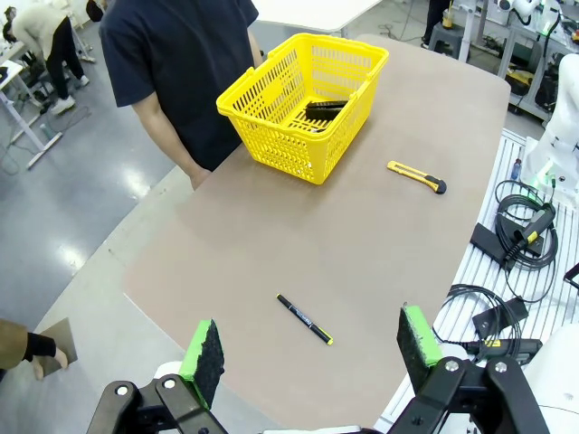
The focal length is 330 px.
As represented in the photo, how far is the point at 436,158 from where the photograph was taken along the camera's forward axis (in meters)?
0.728

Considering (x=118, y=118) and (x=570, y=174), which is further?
(x=118, y=118)

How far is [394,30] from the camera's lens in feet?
8.964

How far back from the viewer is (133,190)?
203.6cm

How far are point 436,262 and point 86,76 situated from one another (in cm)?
424.4

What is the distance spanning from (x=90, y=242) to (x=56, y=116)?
81.50 inches

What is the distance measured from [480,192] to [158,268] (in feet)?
2.437

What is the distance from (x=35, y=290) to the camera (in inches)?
66.95

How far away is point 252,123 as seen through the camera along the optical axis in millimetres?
609

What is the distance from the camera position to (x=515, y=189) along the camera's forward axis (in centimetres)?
82.1

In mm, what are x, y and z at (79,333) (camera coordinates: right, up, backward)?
(-1172, -631, -1497)

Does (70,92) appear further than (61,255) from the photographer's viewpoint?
Yes

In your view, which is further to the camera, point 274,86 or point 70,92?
point 70,92

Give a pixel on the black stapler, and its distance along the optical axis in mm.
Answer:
(325, 108), 813 mm

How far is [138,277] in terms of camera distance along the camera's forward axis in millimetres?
656

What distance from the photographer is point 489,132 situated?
75.9 centimetres

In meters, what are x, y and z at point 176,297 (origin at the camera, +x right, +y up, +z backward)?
(-0.225, -0.154, -0.623)

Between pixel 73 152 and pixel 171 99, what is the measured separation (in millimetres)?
2285

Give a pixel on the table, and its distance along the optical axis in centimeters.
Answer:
(380, 245), 63.0 centimeters
